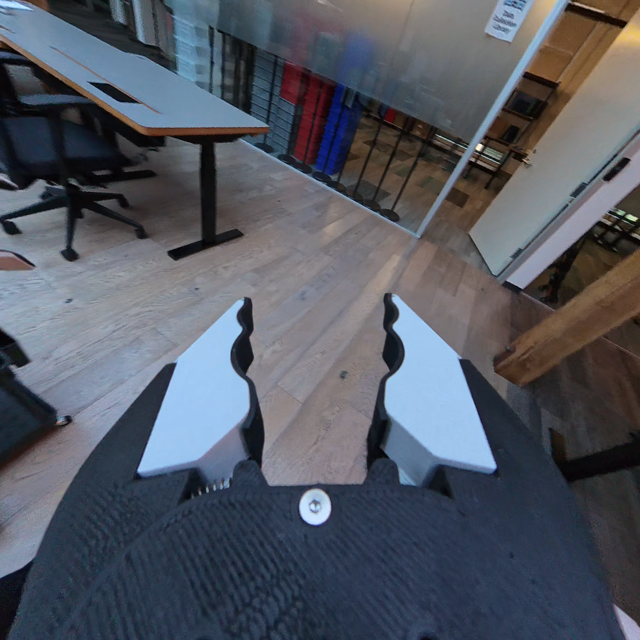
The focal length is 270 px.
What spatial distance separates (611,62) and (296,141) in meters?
2.904

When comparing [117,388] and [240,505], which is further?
[117,388]

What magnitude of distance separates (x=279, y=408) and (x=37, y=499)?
81.1cm

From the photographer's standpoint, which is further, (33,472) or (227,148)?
(227,148)

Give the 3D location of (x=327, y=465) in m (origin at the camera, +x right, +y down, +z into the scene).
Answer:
(0.033, 0.612, 1.129)

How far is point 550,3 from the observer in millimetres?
1724

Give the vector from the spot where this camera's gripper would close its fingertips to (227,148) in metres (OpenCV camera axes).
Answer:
(-1.073, -1.982, 2.976)

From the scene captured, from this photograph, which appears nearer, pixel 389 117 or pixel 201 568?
pixel 201 568

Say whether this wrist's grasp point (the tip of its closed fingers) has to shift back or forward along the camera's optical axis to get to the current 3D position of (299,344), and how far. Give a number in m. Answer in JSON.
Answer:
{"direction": "forward", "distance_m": 1.359}

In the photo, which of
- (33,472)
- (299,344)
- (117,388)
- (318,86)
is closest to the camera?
(33,472)

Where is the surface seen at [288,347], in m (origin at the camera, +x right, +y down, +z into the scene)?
(-0.176, 0.150, 1.482)

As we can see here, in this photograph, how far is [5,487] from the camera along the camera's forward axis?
2.729 feet

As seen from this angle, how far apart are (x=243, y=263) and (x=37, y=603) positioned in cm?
191.7

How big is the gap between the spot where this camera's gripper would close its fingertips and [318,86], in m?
3.750

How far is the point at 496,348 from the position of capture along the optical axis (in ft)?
6.520

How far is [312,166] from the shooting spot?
3521mm

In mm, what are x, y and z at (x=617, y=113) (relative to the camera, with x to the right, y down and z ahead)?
(2202, -1528, 1990)

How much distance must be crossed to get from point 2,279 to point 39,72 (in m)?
1.097

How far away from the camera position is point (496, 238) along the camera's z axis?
2.908 metres

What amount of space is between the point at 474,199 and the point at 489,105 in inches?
113.44

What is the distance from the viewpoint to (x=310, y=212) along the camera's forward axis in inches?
103.19

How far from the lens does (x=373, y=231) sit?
8.963 ft

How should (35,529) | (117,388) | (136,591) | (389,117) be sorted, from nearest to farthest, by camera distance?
(136,591)
(35,529)
(117,388)
(389,117)

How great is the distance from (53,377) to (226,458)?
4.765 feet

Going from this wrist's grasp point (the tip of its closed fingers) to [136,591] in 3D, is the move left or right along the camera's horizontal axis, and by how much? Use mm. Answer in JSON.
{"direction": "left", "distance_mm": 26}

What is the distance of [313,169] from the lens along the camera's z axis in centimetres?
349.0

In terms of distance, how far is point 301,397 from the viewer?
4.263ft
